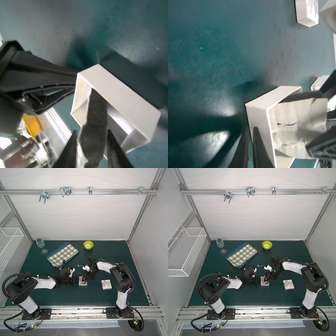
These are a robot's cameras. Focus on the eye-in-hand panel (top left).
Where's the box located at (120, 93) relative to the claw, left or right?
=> right
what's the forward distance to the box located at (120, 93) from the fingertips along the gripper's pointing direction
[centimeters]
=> roughly 1.0 cm
